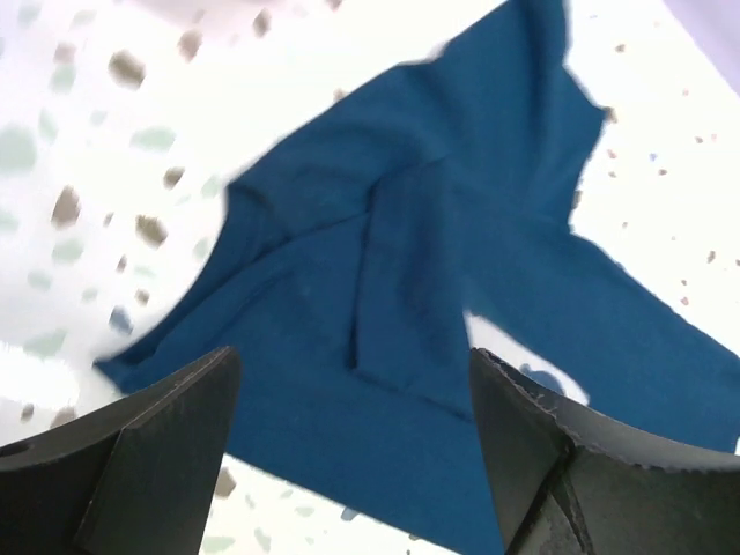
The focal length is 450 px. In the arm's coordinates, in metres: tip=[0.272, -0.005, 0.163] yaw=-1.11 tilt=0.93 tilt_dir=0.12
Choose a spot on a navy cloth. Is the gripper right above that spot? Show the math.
Navy cloth: pixel (412, 208)
Spot straight below the gripper: (261, 323)
Error right in the picture ≈ 0.108 m
Error up in the picture ≈ 0.081 m
Picture right, in the arm's axes = (cos(yaw), sin(yaw)) = (cos(-1.11), sin(-1.11)) = (0.445, -0.896)
Picture up, in the arm's axes = (-sin(yaw), cos(yaw)) = (0.896, 0.445)
Move = error right × picture right + error up × picture up = 0.108 × (0.445, -0.896) + 0.081 × (0.896, 0.445) = (0.121, -0.061) m
New position = tip + move = (0.272, -0.005) + (0.121, -0.061) = (0.393, -0.066) m
Distance to move = √(0.121² + (-0.061)²) = 0.136 m
Lined up (within 0.02 m)? 0.136 ≥ 0.02, so no
